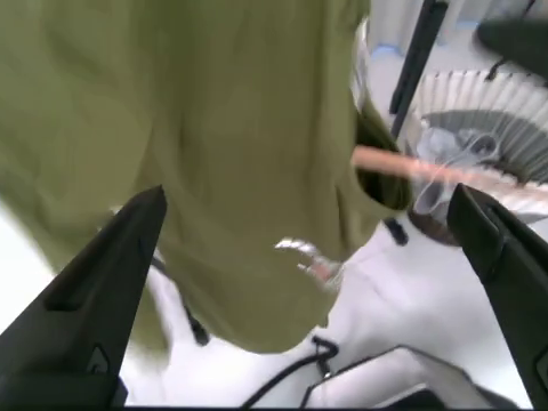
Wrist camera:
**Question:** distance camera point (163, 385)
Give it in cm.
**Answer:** 109.1

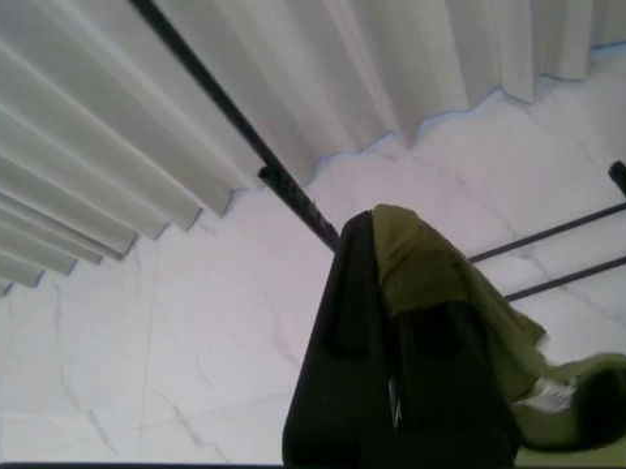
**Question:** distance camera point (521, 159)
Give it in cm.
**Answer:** 129.8

